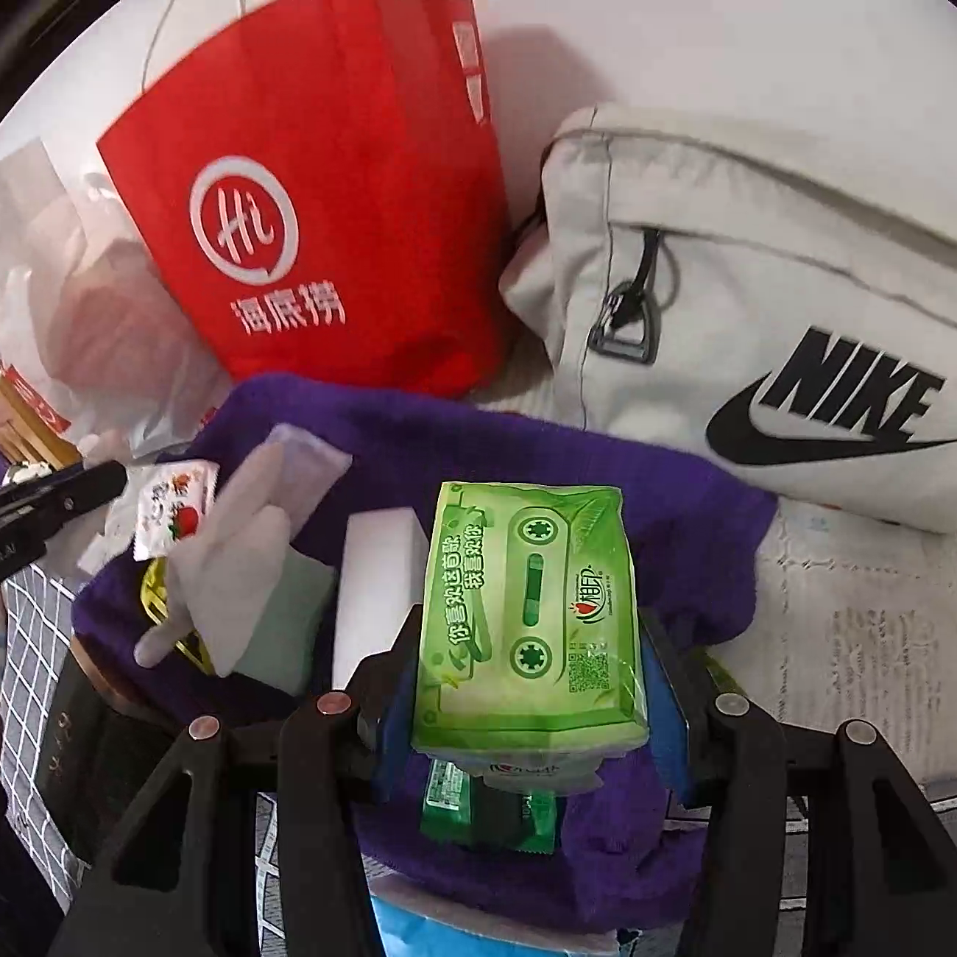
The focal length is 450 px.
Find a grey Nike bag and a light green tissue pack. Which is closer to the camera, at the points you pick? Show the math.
Grey Nike bag: at (726, 294), depth ≈ 16.5 cm
Light green tissue pack: at (529, 666), depth ≈ 9.6 cm
Compare the depths: 9.6 < 16.5
Answer: light green tissue pack
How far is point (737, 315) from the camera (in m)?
0.166
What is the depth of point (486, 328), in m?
0.257
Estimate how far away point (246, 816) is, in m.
0.055
